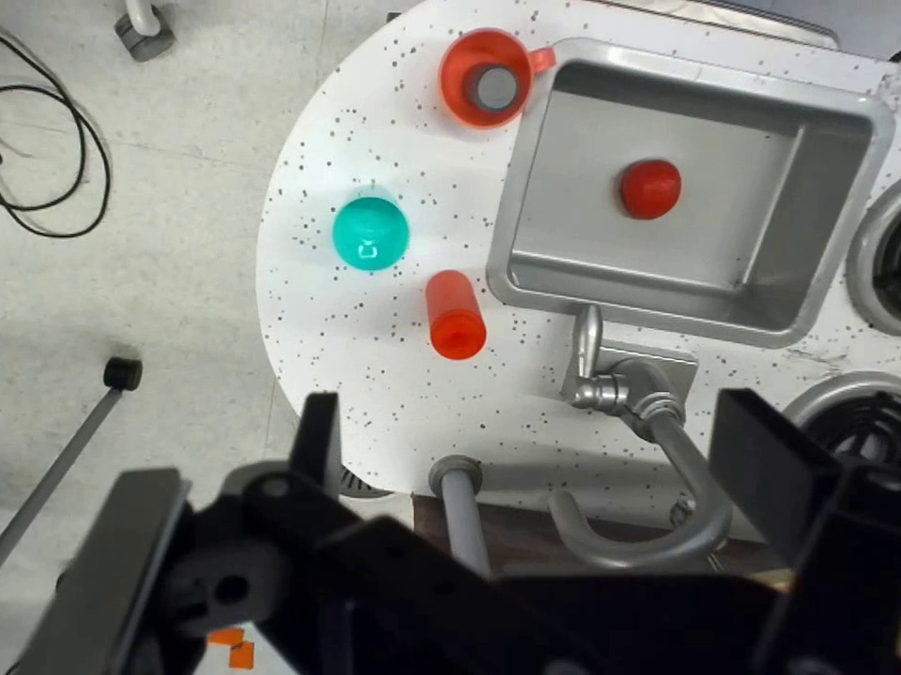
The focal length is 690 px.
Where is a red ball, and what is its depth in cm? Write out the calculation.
Location: (649, 188)
Opposite edges: (619, 189), (679, 189)
Span in the image = 679 - 619 = 60 px
True span ~ 4.4 cm
Distance from the camera = focal length * true span / span in the image = 690 * 4.4 / 60 = 50.6 cm
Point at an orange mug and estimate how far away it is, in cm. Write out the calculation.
Location: (491, 62)
Opposite edges: (456, 117), (514, 38)
Span in the image = sqrt((514 - 456)**2 + (117 - 38)**2) = 98 px
True span ~ 5.6 cm
Distance from the camera = focal length * true span / span in the image = 690 * 5.6 / 98 = 39.4 cm
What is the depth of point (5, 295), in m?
1.096
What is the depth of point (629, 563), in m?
0.353
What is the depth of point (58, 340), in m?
1.129
